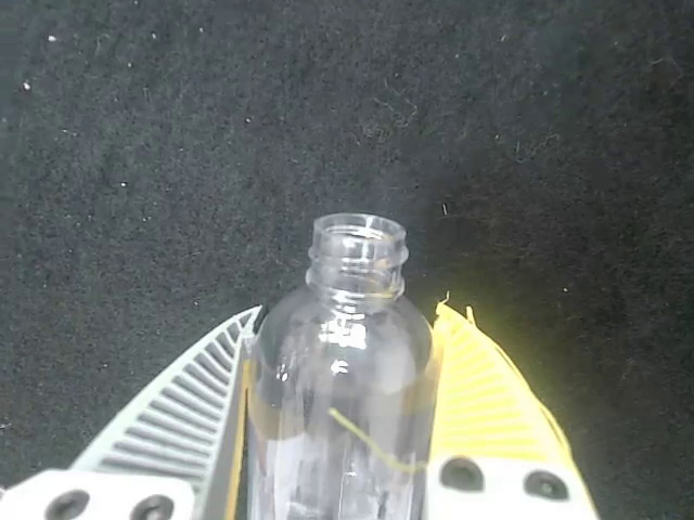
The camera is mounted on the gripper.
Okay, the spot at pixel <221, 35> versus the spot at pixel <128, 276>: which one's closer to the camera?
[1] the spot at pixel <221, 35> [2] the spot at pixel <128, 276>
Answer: 1
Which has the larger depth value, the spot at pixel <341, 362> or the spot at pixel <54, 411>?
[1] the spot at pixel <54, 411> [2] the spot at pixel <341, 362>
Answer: 1
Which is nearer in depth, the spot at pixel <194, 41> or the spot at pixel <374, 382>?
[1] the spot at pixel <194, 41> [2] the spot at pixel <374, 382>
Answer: 2
